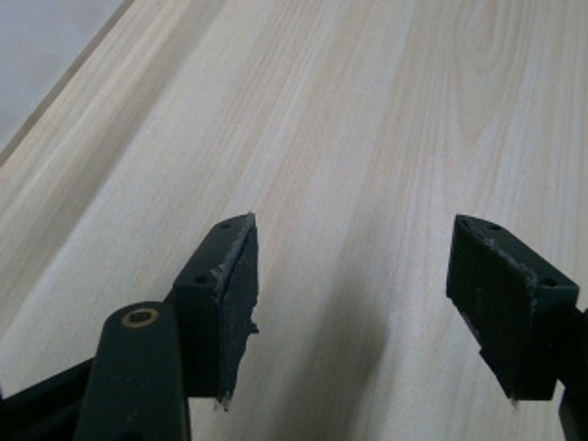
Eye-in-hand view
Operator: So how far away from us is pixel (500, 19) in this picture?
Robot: 0.187 m
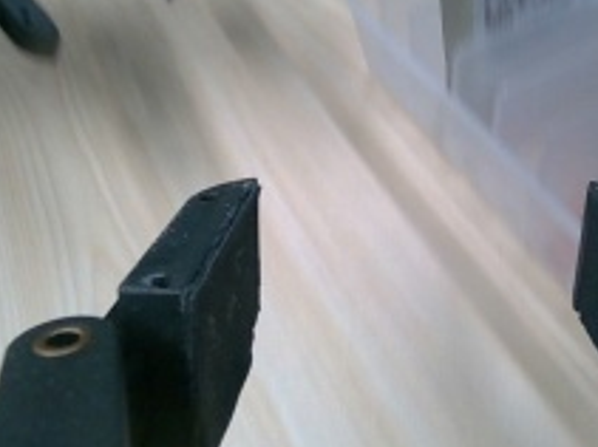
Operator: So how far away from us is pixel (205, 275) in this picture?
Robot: 0.074 m
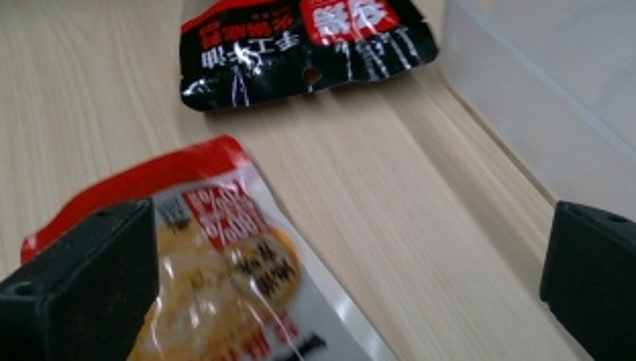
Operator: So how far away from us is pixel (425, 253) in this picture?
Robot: 0.164 m
